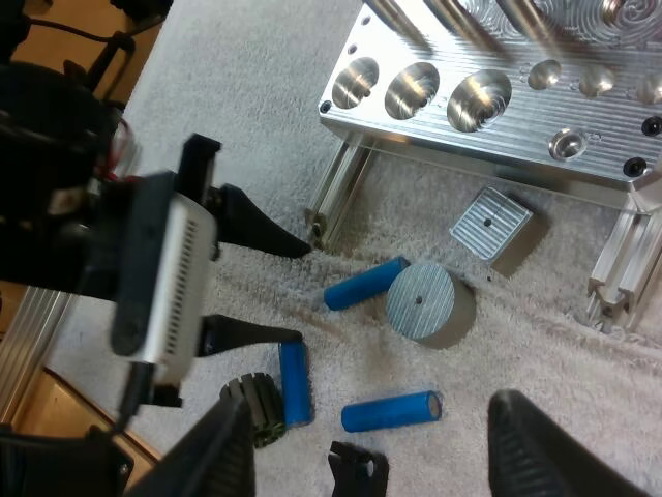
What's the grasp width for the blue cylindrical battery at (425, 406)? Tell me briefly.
I'd put it at 17 millimetres.
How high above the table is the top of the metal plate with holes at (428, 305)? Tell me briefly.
Its top is 29 millimetres up.
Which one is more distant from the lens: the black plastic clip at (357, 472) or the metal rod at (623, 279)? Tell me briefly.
Farther: the black plastic clip
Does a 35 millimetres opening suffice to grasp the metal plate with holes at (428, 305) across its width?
No
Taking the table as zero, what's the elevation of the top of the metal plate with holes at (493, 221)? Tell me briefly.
It reaches 29 millimetres.
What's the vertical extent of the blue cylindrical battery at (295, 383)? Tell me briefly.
I'd say 16 millimetres.
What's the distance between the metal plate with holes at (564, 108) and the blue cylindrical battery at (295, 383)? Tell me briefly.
Approximately 250 millimetres.
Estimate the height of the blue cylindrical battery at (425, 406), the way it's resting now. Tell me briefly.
I'd say 16 millimetres.
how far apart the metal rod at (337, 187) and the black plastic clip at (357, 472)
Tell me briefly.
It comes to 201 millimetres.
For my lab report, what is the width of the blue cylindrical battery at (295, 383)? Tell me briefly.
Around 19 millimetres, I'd say.
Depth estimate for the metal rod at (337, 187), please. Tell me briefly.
Close to 468 millimetres.
